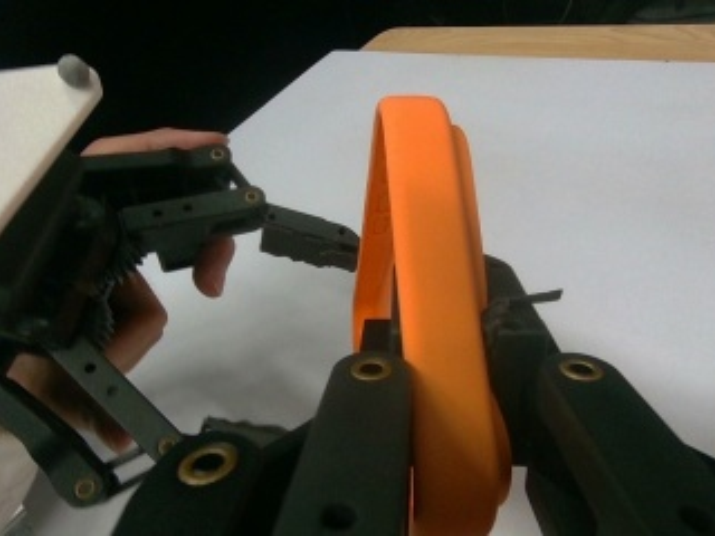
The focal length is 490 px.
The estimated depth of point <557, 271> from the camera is 26.2 centimetres.
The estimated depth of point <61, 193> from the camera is 16.9 centimetres.
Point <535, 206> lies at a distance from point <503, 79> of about 17.6 centimetres.
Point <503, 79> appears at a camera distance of 42.1 centimetres.
